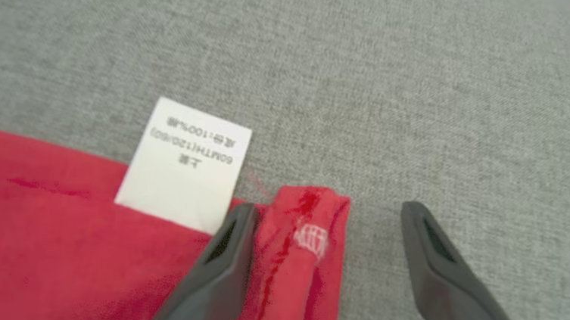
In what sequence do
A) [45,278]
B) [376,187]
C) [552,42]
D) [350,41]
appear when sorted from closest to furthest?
1. [45,278]
2. [376,187]
3. [350,41]
4. [552,42]

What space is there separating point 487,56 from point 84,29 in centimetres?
13.6

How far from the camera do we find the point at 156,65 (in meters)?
0.112

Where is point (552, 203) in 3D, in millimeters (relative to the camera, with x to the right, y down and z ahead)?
(88, 14, 115)

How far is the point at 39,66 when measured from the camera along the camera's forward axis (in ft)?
0.347

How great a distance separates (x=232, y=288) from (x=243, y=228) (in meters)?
0.014

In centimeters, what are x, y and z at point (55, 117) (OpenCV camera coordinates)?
(-5.8, -1.1, 10.0)

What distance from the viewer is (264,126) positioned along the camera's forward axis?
0.357 feet

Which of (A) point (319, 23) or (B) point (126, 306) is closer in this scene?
(B) point (126, 306)

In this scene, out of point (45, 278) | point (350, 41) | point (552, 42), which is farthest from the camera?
point (552, 42)

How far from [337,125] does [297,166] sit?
0.75 inches

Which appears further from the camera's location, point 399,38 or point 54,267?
point 399,38

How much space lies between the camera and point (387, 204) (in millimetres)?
105

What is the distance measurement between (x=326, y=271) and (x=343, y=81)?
2.40 inches

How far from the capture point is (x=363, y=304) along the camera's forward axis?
9.2 cm

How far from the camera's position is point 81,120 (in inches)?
3.97

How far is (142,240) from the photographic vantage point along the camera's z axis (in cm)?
8.6

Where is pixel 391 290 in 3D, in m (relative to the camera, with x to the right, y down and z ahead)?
(0.028, 0.035, 0.095)

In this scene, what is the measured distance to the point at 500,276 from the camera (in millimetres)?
101

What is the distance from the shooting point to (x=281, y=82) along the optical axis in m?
0.116

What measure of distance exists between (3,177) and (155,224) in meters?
0.034

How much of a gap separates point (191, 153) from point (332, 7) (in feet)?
0.245

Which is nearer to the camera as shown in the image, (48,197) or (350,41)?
(48,197)
